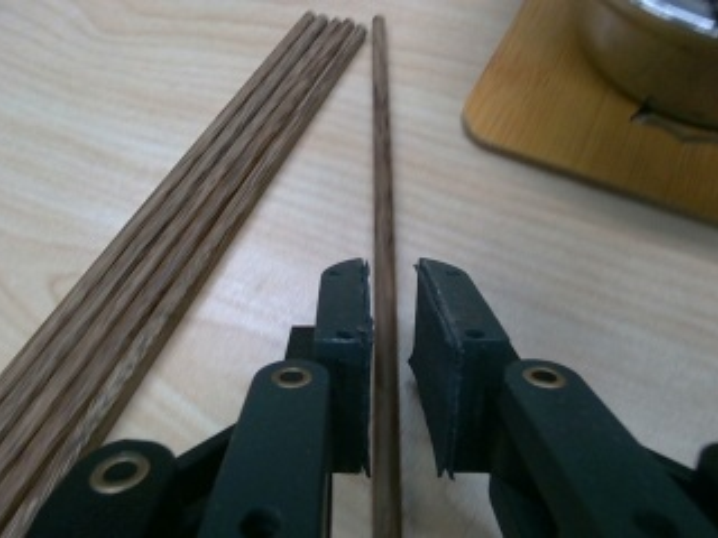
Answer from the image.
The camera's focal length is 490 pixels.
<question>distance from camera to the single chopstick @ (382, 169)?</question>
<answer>14.4 cm</answer>
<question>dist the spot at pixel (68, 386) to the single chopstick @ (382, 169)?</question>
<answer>10.2 cm</answer>
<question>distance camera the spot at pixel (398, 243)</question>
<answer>13.5 cm</answer>
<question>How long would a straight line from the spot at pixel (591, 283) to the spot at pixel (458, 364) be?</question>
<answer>7.0 cm</answer>
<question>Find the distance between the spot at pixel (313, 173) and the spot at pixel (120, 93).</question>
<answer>8.1 cm</answer>
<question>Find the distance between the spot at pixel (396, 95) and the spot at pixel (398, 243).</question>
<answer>5.6 cm</answer>
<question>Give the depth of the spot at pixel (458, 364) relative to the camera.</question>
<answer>7.3 cm</answer>
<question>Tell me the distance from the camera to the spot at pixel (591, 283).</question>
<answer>12.6 cm</answer>
